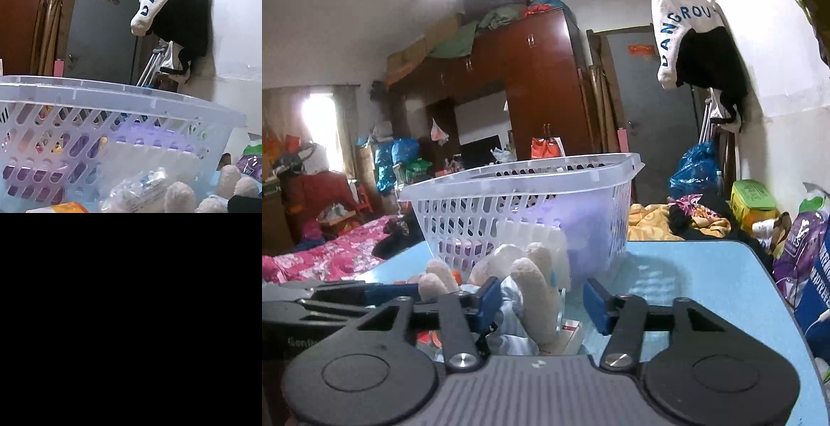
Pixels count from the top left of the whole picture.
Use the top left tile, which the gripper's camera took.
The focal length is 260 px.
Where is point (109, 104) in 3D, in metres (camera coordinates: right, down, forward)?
(-0.017, -0.001, 0.209)

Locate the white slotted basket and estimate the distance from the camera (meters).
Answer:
(86,143), 0.226 meters

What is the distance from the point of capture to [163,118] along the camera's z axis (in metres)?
0.225

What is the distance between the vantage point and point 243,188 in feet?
0.567

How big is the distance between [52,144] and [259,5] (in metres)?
1.223

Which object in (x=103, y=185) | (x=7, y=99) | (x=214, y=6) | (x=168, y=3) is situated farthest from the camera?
(x=214, y=6)

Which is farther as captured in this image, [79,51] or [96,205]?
[79,51]

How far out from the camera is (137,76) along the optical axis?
9.724 feet

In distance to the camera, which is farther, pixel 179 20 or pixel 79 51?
pixel 79 51

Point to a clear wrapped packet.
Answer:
[134,197]

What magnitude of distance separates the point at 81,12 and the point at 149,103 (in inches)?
106.54

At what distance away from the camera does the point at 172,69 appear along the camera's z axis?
159.0 cm

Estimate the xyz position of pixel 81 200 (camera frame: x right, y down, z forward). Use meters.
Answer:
(-0.051, 0.091, 0.240)

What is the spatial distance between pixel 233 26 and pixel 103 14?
178.0 cm

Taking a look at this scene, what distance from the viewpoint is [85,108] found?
0.205m

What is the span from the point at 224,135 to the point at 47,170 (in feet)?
0.585

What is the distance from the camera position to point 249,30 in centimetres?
114.1

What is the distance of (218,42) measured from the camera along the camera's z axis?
1.389 metres

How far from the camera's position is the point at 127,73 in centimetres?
292.7
